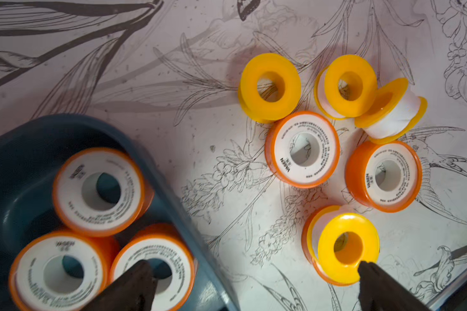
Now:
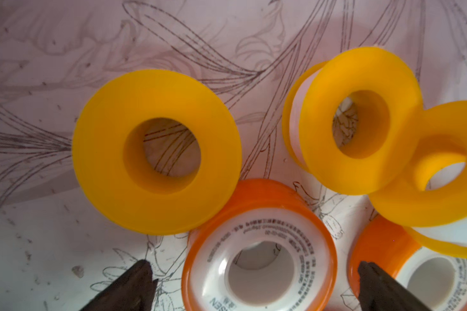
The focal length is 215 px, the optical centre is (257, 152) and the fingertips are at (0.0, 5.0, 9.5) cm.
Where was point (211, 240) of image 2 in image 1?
[284, 128]
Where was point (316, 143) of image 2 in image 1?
[331, 91]
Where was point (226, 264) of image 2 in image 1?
[289, 142]
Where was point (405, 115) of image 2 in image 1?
[369, 85]
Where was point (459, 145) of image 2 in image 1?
[391, 95]
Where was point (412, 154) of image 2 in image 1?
[373, 102]
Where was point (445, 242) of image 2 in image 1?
[385, 137]
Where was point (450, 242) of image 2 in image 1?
[386, 136]
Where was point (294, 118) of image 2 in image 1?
[320, 85]
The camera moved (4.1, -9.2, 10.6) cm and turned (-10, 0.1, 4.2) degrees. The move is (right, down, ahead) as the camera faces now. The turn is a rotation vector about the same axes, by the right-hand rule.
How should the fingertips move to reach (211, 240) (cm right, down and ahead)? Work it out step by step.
Match in image 1: (284, 128)
Lens distortion: small
Without the rotation = (284, 128) rotated by (10, -0.1, -4.2) degrees = (281, 87)
Disparity in y = 87 - 240 = -153 px
Pixels from centre = 87 - 152 = -65 px
Depth = (focal length * move down - pixels from centre * move ahead) / disparity = (215 * (-9.2) - (-65) * 10.6) / (-153) = (-1978 - (-689)) / (-153) = -1289 / (-153) = 8.4 cm
Right of the camera ≈ -1.8 cm
Down from the camera ≈ 3.2 cm
Offset = (right, down, depth) - fingertips = (-1.8, 3.2, 8.4) - (0.0, 5.0, 9.5) = (-1.8, -1.8, -1.1) cm
If I closed now, would that point be between the fingertips? no
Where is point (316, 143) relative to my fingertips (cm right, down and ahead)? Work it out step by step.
Match in image 1: (331, 91)
Lens distortion: small
Without the rotation = (331, 91) rotated by (10, -0.1, -4.2) degrees = (329, 42)
Disparity in y = 42 - 143 = -101 px
Pixels from centre = 42 - 152 = -110 px
Depth = (focal length * move down - pixels from centre * move ahead) / disparity = (215 * (-9.2) - (-110) * 10.6) / (-101) = (-1978 - (-1166)) / (-101) = -812 / (-101) = 8.0 cm
Right of the camera = (x - centre x) * depth / focal length = (316 - 257) * 8.0 / 215 = 2.2 cm
Down from the camera = (y - centre y) * depth / focal length = (143 - 152) * 8.0 / 215 = -0.3 cm
Offset = (right, down, depth) - fingertips = (2.2, -0.3, 8.0) - (0.0, 5.0, 9.5) = (2.2, -5.3, -1.5) cm
If I closed now, would that point be between the fingertips? no
